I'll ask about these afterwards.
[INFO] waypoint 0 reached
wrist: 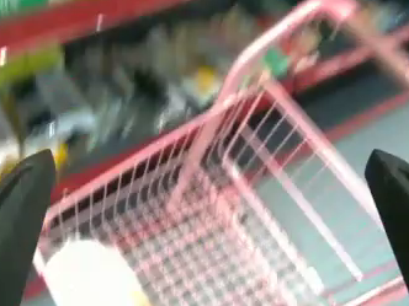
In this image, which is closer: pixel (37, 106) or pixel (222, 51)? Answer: Pixel (37, 106).
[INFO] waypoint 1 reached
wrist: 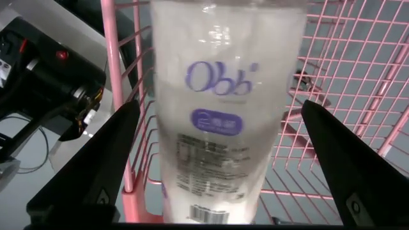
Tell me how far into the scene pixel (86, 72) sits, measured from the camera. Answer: 62.2 cm.
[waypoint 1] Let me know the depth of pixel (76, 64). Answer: 60.7 cm.
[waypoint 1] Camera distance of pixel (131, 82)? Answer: 68.7 cm.
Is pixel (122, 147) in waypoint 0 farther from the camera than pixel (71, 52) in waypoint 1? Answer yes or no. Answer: Yes.
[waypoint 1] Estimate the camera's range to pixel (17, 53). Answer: 60.4 cm.
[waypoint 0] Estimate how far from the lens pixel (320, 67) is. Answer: 107.6 cm.
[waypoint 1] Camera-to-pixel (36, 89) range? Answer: 66.3 cm.
